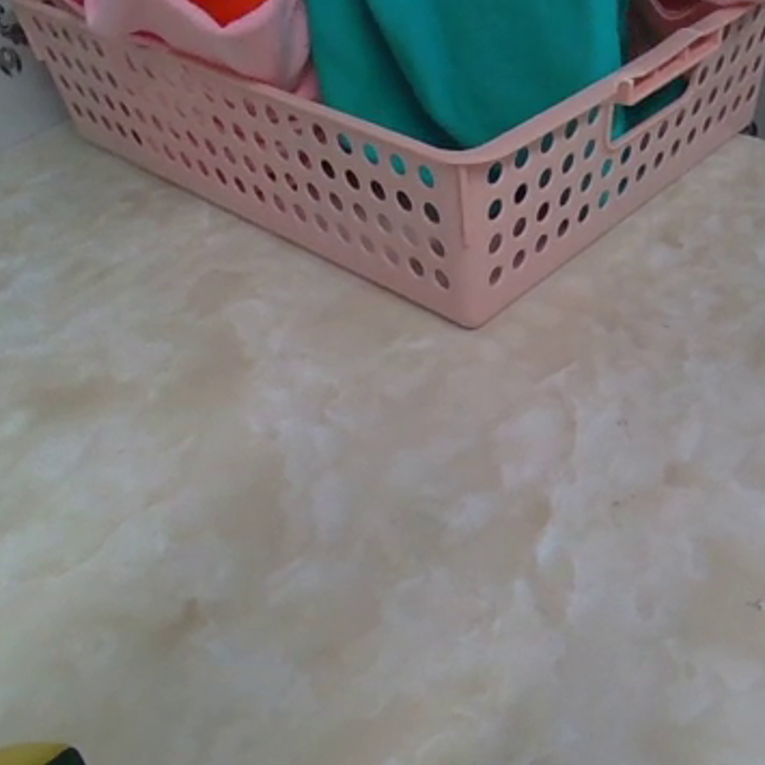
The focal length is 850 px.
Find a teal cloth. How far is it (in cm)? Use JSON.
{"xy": [496, 39], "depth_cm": 34.2}
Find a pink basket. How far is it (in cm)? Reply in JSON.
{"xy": [453, 229], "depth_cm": 31.4}
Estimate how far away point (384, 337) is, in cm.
35.5
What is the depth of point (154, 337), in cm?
36.2
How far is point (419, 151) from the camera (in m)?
0.292
